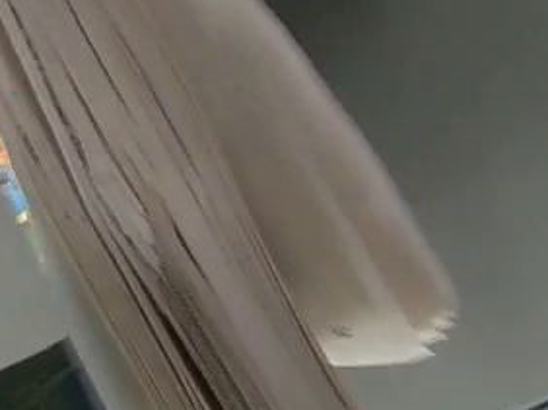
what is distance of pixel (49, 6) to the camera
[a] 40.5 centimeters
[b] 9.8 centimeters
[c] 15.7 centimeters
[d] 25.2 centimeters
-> b
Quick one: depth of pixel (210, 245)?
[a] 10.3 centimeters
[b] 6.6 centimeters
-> a
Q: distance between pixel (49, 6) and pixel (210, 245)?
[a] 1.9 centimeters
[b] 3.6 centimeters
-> b
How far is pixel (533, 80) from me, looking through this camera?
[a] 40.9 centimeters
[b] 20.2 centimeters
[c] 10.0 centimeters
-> b
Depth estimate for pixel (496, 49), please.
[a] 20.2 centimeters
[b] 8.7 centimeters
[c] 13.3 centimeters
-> a
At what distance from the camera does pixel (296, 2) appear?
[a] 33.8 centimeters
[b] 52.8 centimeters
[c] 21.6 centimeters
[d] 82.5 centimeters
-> c
